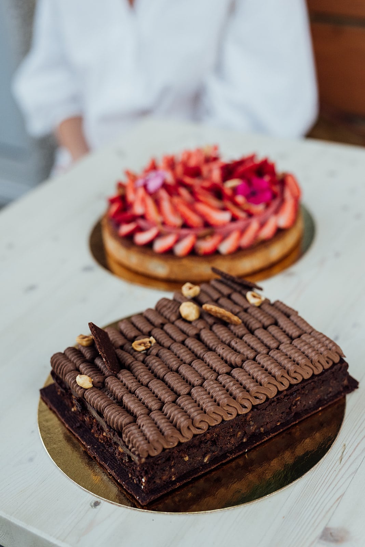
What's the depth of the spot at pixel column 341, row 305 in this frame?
approx. 811 mm
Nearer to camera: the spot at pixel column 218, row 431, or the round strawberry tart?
the spot at pixel column 218, row 431
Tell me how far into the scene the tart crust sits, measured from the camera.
approx. 850 mm
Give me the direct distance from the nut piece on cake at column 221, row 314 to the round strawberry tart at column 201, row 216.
approx. 186 mm
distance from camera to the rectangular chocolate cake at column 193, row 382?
approx. 654 mm
